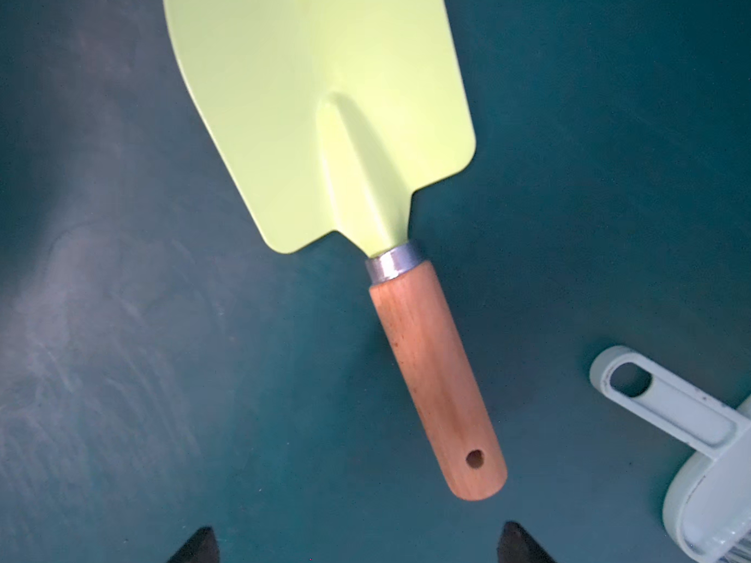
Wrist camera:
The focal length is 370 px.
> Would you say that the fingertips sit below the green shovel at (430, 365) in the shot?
Yes.
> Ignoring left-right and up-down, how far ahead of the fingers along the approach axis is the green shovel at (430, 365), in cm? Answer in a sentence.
The forward offset of the green shovel at (430, 365) from the gripper's fingertips along the tool axis is 3.8 cm.
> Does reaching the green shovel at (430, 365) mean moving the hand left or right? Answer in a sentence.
The side of the gripper that the green shovel at (430, 365) is on is the right.
